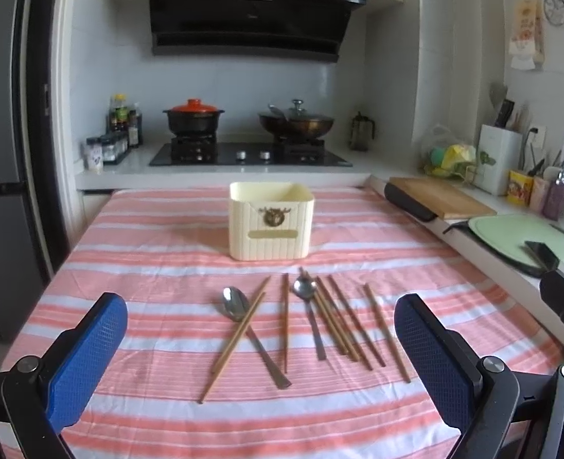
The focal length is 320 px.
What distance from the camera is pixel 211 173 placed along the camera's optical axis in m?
0.98

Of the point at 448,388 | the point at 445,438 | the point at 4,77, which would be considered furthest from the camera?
the point at 4,77

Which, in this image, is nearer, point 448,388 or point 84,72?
point 448,388

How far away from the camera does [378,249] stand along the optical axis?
70.2 centimetres

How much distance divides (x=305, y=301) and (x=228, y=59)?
127.8 centimetres

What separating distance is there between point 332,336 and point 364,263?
23.5 cm

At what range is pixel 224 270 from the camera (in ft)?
1.93

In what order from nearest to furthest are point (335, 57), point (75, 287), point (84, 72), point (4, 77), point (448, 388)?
point (448, 388) < point (75, 287) < point (4, 77) < point (84, 72) < point (335, 57)

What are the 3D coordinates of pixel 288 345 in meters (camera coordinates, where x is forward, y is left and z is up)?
(0.425, -0.011, -0.162)

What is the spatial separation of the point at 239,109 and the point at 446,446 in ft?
4.96

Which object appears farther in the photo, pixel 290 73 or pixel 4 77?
pixel 290 73

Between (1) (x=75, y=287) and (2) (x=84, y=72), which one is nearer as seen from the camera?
(1) (x=75, y=287)

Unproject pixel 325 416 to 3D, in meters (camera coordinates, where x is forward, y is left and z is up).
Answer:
(0.315, -0.052, -0.212)

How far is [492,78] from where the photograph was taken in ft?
3.17

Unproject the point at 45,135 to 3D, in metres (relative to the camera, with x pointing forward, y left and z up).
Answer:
(0.738, 0.716, 0.275)

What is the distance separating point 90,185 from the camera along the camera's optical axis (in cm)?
90.6

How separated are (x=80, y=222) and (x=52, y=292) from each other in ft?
1.90

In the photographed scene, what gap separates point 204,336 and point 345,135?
1438 mm

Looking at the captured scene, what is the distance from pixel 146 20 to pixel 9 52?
0.76m

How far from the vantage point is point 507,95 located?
0.98 meters

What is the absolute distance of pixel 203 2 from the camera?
1.04 meters

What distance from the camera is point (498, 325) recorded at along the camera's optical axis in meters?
0.45

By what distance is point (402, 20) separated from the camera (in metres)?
1.09
